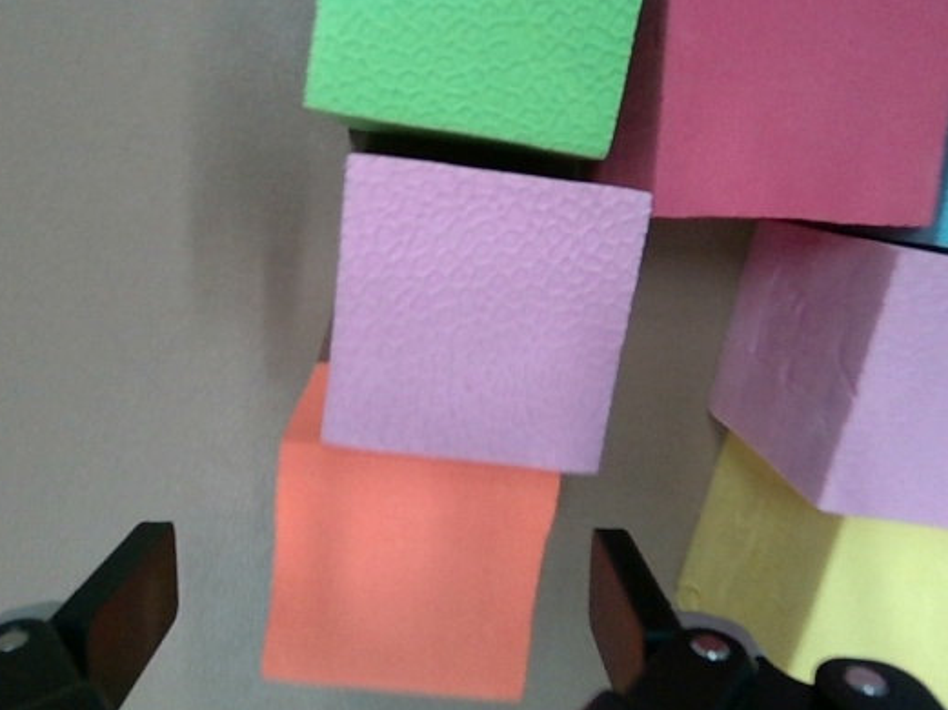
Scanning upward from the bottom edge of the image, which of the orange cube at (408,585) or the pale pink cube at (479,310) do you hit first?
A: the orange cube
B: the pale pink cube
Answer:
A: the orange cube
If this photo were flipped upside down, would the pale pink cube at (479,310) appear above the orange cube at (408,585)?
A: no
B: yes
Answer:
A: no
